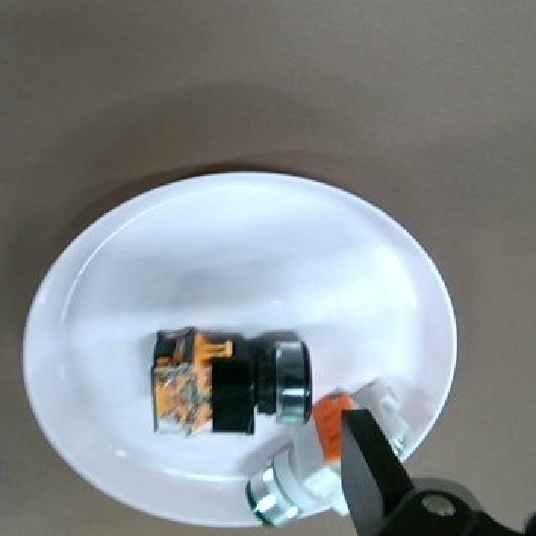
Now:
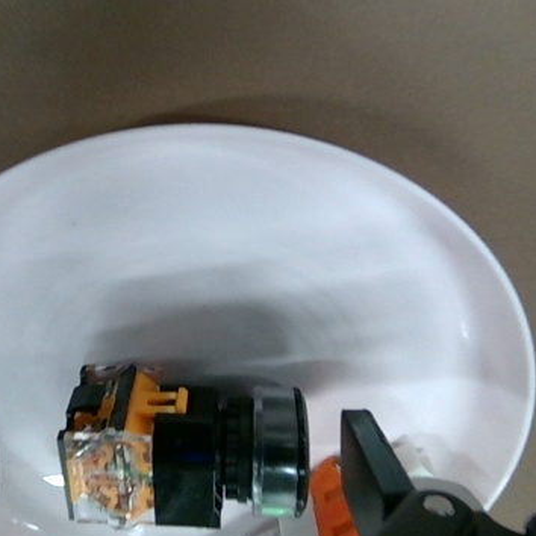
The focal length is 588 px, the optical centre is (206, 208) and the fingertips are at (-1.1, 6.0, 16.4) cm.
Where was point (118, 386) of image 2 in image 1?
[184, 343]
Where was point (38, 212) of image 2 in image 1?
[134, 228]
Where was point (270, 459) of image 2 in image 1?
[287, 385]
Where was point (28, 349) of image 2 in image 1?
[123, 318]
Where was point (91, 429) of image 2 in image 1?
[171, 365]
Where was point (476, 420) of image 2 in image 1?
[424, 363]
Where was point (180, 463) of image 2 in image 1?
[229, 387]
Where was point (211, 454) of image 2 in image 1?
[248, 383]
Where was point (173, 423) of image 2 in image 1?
[223, 362]
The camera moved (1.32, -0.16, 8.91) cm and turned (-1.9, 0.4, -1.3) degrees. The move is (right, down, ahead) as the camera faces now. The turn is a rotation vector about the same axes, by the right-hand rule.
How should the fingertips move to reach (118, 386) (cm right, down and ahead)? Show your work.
Match in image 1: (184, 343)
Lens distortion: small
Without the rotation = (184, 343) rotated by (1.9, -0.4, 1.3) degrees = (177, 322)
Disparity in y = 322 - 386 = -64 px
Pixels from centre = 322 - 208 = 114 px
Depth = (focal length * move down - pixels from centre * move ahead) / disparity = (588 * (-0.16) - 114 * 8.91) / (-64) = (-94.08 - 1015.74) / (-64) = -1109.82 / (-64) = 17.3 cm
Right of the camera = (x - centre x) * depth / focal length = (118 - 206) * 17.3 / 588 = -2.6 cm
Down from the camera = (y - centre y) * depth / focal length = (386 - 208) * 17.3 / 588 = 5.2 cm
Offset = (right, down, depth) - fingertips = (-2.6, 5.2, 17.3) - (-1.1, 6.0, 16.4) = (-1.5, -0.8, 0.9) cm
Would closing now pinch that exact spot? maybe
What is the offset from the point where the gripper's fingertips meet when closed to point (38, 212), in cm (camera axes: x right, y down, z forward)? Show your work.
Match in image 1: (134, 228)
Lens distortion: small
Without the rotation = (134, 228) rotated by (1.9, -0.4, 1.3) degrees = (130, 207)
Disparity in x = 130 - 38 = 92 px
Pixels from centre = 130 - 206 = -76 px
Depth = (focal length * move right - pixels from centre * move ahead) / disparity = (588 * 1.32 - (-76) * 8.91) / 92 = (776.16 - (-677.16)) / 92 = 1453.32 / 92 = 15.8 cm
Right of the camera = (x - centre x) * depth / focal length = (38 - 206) * 15.8 / 588 = -4.5 cm
Down from the camera = (y - centre y) * depth / focal length = (212 - 208) * 15.8 / 588 = 0.1 cm
Offset = (right, down, depth) - fingertips = (-4.5, 0.1, 15.8) - (-1.1, 6.0, 16.4) = (-3.4, -5.9, -0.6) cm
Would closing now pinch that exact spot? no
